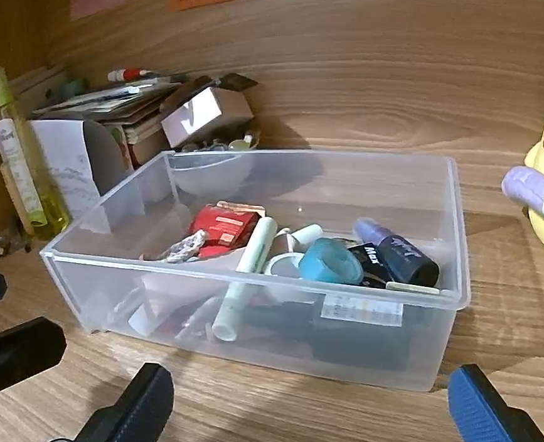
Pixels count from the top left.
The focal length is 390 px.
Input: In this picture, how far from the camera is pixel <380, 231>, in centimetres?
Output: 28.0 cm
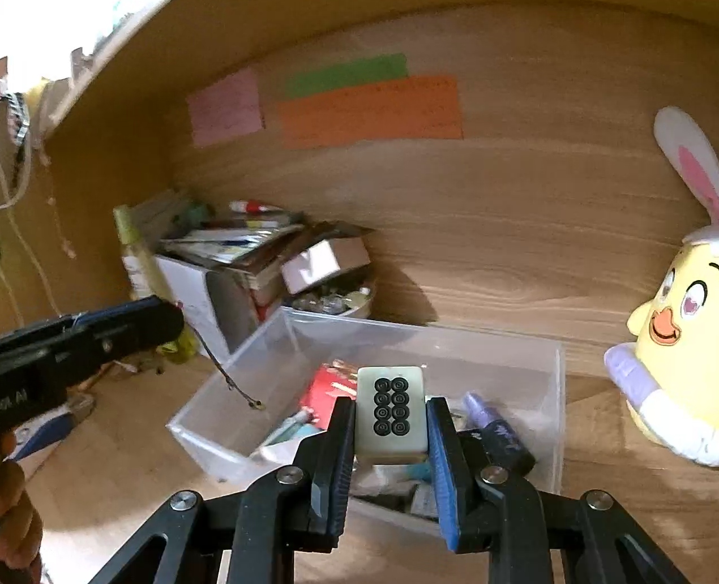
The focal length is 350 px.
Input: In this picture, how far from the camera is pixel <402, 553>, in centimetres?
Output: 18.4 cm
